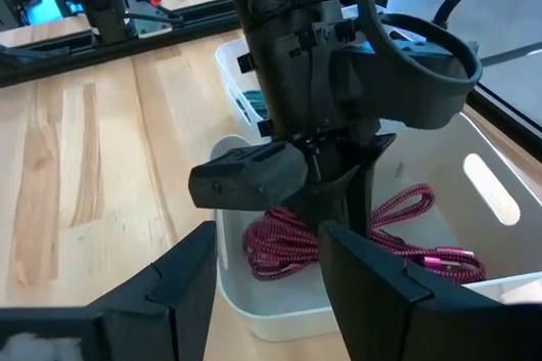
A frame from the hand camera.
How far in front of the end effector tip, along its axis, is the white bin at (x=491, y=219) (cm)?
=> Looking down the gripper's axis, the fingertips are behind the white bin at (x=491, y=219) by 12.0 centimeters.
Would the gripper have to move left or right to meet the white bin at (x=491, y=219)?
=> In this image, the white bin at (x=491, y=219) sits on the gripper's right.
